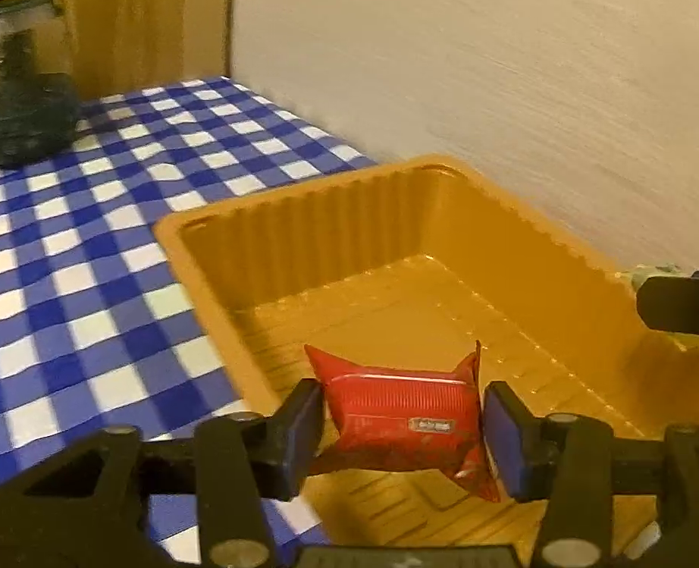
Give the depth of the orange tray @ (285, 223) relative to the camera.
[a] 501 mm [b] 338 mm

[b]

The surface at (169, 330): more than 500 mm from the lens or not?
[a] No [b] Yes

[a]

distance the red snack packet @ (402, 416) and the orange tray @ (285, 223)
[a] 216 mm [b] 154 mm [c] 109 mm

[a]

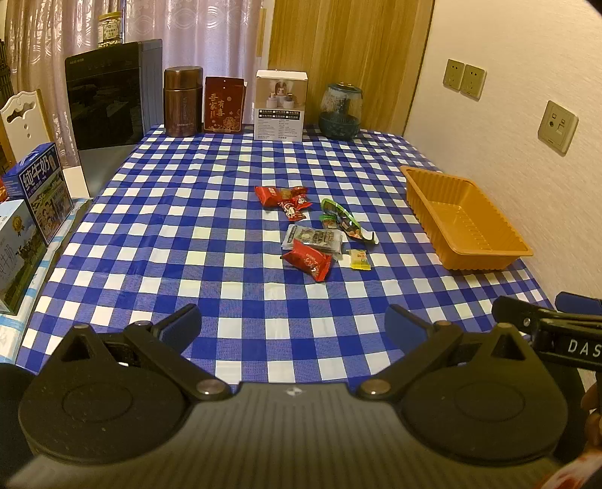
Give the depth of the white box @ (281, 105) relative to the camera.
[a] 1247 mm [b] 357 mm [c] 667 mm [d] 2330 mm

[c]

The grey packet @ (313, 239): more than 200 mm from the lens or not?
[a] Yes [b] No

[a]

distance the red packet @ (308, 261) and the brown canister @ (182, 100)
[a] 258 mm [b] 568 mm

[b]

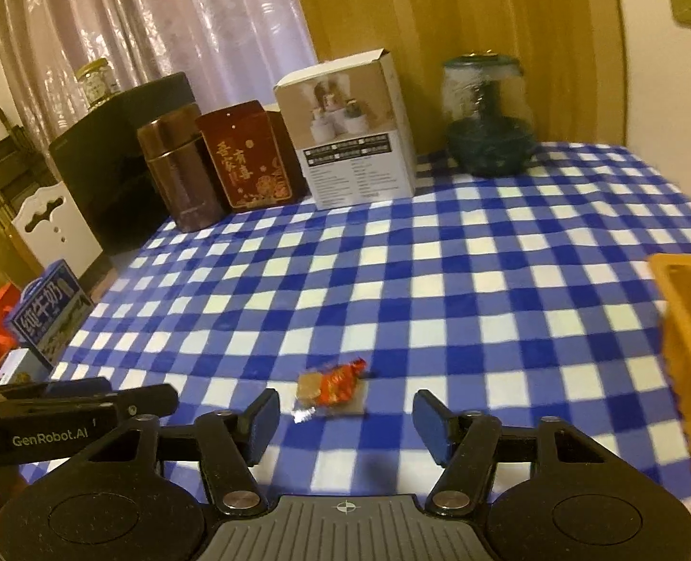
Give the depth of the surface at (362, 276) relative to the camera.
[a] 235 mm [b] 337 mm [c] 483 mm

[b]

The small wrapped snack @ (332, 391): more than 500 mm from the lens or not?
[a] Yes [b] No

[b]

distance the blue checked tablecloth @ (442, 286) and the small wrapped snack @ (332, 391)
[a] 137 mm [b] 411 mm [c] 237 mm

[a]

